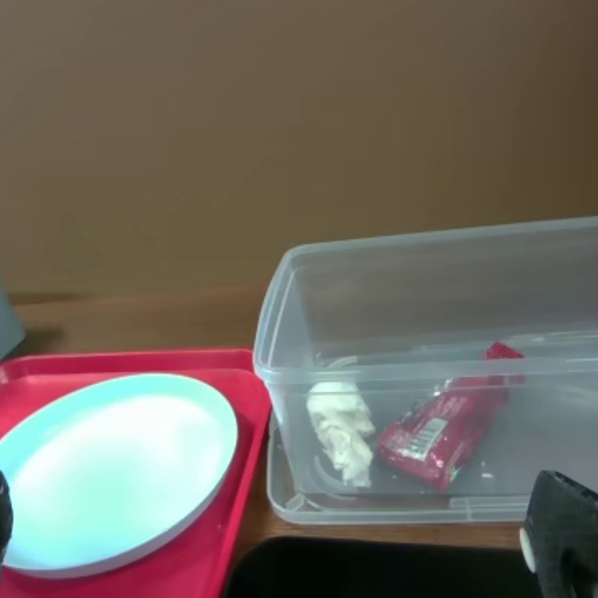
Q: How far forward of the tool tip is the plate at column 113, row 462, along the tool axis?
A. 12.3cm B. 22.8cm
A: B. 22.8cm
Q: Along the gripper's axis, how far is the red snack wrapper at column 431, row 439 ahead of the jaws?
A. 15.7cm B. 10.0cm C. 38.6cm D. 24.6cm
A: A. 15.7cm
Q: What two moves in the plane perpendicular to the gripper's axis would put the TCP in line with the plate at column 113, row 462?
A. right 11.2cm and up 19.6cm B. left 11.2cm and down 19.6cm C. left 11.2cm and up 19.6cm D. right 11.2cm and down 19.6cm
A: B. left 11.2cm and down 19.6cm
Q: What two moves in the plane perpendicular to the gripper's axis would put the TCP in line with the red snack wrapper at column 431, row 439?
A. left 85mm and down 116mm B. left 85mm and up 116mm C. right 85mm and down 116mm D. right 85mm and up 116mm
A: C. right 85mm and down 116mm
